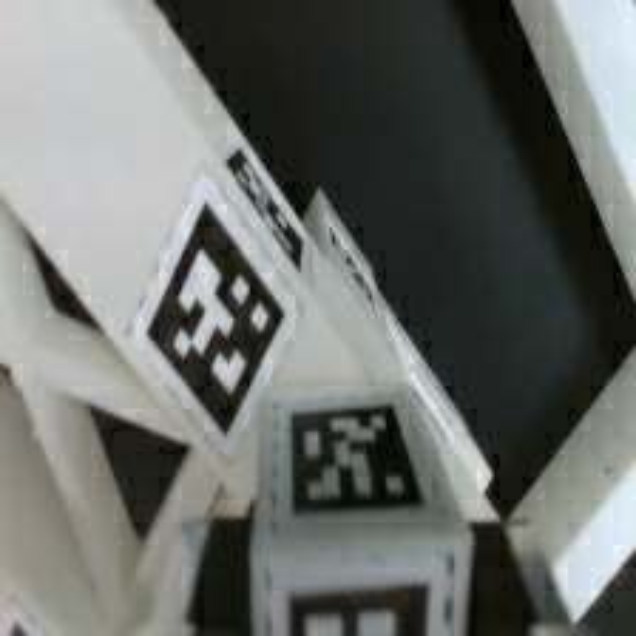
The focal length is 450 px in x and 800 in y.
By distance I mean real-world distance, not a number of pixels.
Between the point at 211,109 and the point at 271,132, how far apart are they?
88 mm

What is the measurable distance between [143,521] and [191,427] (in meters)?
0.133

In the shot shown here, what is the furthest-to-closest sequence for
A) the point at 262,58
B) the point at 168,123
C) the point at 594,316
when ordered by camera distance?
the point at 594,316
the point at 262,58
the point at 168,123

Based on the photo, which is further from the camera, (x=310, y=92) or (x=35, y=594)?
(x=310, y=92)

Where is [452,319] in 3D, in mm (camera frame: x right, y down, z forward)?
(57, 2, 197)

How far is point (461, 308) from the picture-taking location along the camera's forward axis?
19.6cm

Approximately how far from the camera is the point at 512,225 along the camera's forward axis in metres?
0.191

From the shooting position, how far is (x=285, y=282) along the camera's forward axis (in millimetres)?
89

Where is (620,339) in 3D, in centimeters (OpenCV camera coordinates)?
(13.2, 0.7, 19.9)

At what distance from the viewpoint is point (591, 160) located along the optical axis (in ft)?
0.563

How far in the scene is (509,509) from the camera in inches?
8.34

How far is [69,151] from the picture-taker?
0.277ft

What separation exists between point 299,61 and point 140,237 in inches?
4.11

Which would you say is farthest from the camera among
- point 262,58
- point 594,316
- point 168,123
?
point 594,316

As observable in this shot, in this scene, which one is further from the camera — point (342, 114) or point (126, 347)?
point (342, 114)

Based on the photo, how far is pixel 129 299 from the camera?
8.9 cm

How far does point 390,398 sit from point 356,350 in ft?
0.039

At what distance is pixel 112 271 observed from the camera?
88mm

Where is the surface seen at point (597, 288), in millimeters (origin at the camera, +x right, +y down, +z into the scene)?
(119, -6, 195)

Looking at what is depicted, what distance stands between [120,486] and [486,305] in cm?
17.1

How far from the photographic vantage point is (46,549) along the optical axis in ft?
0.349

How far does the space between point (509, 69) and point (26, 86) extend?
0.534 ft
